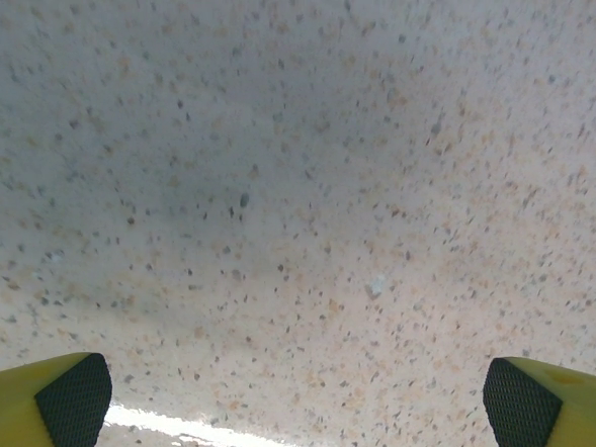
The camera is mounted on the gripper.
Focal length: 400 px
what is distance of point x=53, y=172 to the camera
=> 134 mm, roughly.
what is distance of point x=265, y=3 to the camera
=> About 149 mm from the camera.
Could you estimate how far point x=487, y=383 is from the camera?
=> Roughly 92 mm.
